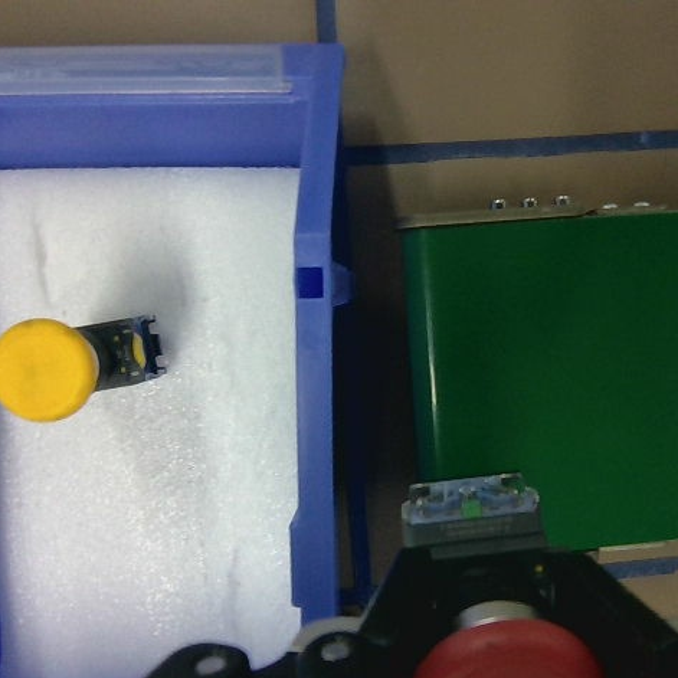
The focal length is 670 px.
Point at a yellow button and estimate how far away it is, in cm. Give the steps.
Pixel: (43, 367)
Endpoints: (5, 333), (80, 408)
Size in the image = sqrt((80 - 5)^2 + (408 - 333)^2) = 106 px
Actual size: about 3.8 cm
Depth = focal length * actual size / size in the image = 670 * 3.8 / 106 = 24.0 cm
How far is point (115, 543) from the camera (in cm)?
32.5
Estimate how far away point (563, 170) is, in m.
0.361
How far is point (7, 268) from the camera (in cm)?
31.4
